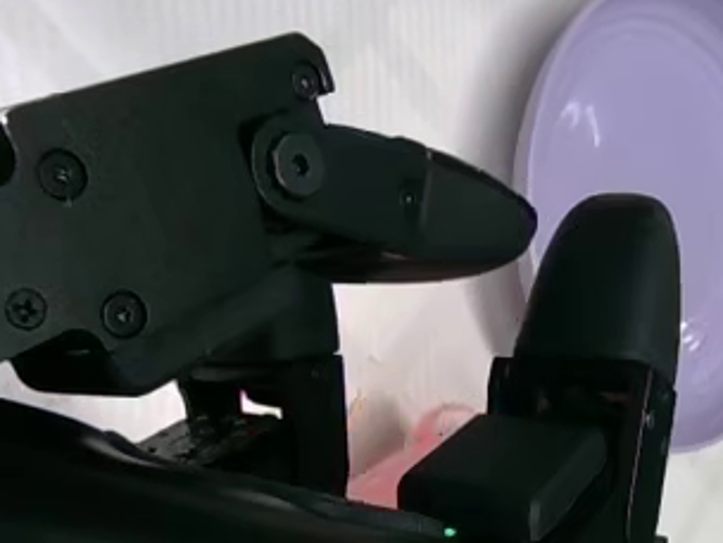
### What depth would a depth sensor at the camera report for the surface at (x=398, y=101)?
33 centimeters

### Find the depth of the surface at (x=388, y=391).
32 centimeters

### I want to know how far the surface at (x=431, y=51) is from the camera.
34 centimeters

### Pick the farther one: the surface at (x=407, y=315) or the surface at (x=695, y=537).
the surface at (x=695, y=537)

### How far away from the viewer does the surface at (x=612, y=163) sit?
38 centimeters

